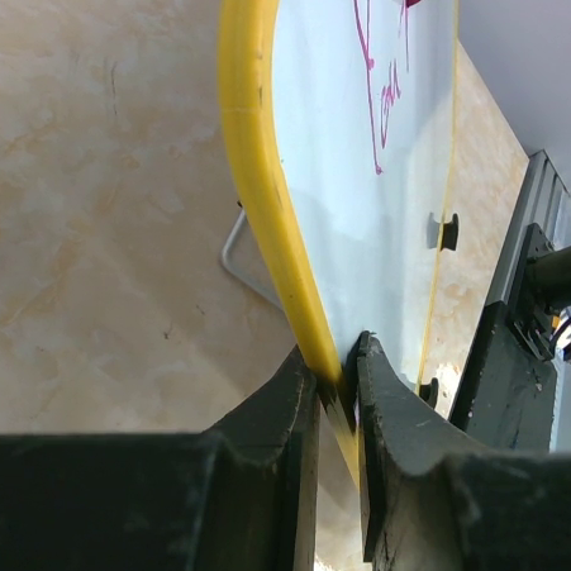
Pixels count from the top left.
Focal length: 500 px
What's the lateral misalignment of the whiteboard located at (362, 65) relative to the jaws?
right by 0.6 cm

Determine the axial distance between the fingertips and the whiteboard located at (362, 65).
about 3.8 cm

